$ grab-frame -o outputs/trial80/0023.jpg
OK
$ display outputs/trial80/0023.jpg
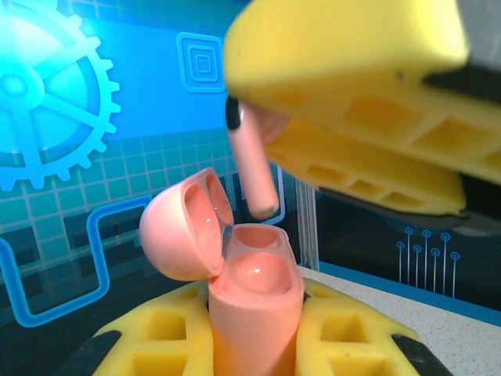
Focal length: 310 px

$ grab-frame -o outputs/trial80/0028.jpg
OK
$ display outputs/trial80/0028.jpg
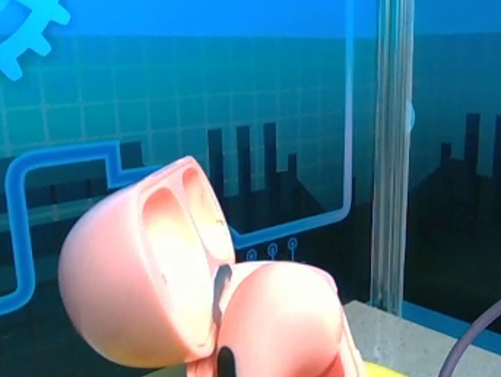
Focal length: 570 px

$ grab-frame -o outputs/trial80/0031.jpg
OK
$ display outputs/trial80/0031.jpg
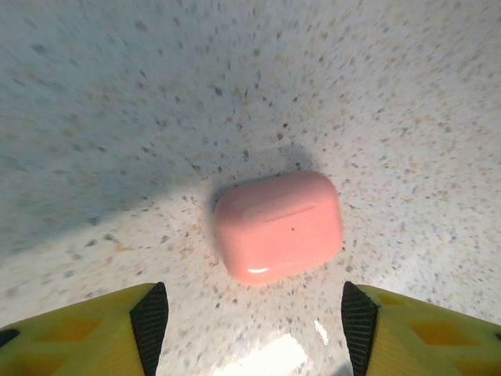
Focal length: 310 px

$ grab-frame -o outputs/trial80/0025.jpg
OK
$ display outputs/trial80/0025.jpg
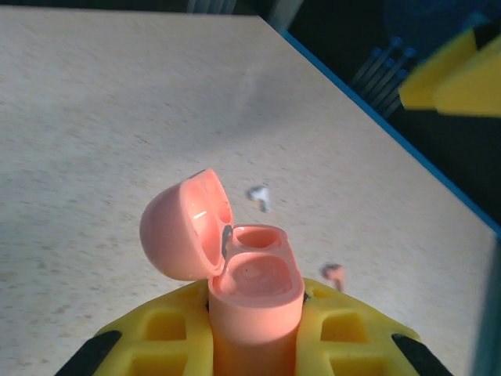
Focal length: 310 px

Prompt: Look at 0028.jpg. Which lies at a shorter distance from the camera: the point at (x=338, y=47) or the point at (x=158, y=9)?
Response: the point at (x=158, y=9)

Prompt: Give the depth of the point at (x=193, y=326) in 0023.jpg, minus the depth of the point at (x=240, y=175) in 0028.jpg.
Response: -65.1 centimetres

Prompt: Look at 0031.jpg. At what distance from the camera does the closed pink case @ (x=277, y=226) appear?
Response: 12.9 centimetres

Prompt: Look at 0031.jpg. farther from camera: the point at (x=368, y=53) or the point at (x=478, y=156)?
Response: the point at (x=478, y=156)

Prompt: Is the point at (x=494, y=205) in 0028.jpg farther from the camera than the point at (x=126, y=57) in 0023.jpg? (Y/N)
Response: Y

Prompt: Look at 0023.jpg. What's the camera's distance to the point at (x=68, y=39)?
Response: 46.2 centimetres

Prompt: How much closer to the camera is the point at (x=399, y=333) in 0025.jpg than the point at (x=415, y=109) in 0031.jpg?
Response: 11.9 centimetres

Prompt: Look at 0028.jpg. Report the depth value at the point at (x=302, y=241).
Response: 80.4 centimetres

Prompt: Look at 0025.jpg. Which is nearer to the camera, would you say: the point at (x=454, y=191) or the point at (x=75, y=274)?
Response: the point at (x=75, y=274)

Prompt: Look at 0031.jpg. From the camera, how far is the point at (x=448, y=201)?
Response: 19.3 centimetres

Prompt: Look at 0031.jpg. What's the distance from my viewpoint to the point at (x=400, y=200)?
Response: 17.9 centimetres

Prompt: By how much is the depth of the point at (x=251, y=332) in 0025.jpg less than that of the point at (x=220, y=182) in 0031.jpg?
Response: 8.0 centimetres

